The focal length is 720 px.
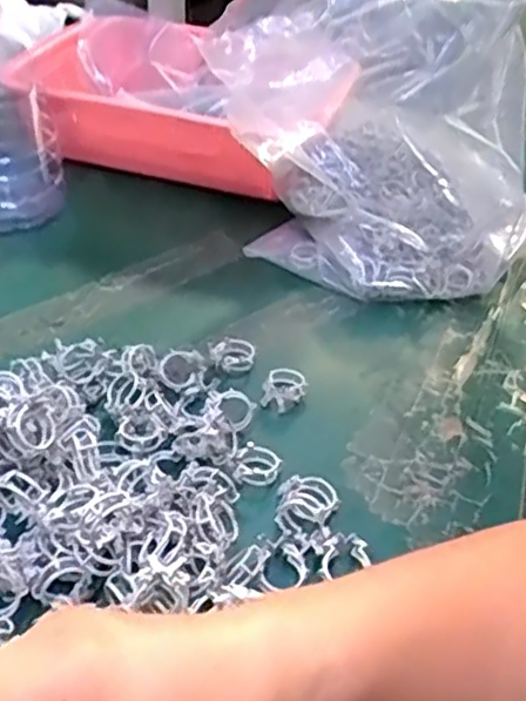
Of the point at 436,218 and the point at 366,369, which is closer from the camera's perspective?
the point at 366,369

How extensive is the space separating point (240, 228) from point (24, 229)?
0.590ft

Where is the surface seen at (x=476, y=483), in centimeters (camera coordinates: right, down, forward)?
(12.5, 7.8, 41.5)

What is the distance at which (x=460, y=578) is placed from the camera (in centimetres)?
28.5

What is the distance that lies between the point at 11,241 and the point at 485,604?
466 millimetres

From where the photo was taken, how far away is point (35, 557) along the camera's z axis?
33.5 cm

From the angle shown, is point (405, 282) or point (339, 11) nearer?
point (339, 11)

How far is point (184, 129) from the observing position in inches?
24.17

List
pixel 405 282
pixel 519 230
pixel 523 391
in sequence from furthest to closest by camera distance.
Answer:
1. pixel 519 230
2. pixel 405 282
3. pixel 523 391

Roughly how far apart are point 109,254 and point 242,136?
0.16 metres

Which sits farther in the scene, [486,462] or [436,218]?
[436,218]

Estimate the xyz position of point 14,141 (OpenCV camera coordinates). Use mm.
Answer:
(-217, -183, 637)

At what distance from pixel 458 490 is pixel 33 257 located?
37.5cm

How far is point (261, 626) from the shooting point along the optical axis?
0.23 m

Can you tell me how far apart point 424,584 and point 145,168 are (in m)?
0.49

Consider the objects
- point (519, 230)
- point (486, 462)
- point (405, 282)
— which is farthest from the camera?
point (519, 230)

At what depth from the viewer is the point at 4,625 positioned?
1.025ft

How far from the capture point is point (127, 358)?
454 mm

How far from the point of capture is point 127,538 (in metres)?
0.34

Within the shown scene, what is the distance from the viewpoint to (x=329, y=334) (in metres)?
0.51

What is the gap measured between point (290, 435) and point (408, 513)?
83 millimetres

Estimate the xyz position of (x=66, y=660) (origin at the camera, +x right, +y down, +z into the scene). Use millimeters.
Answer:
(-53, 84, 195)

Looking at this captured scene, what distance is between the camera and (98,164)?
669 mm
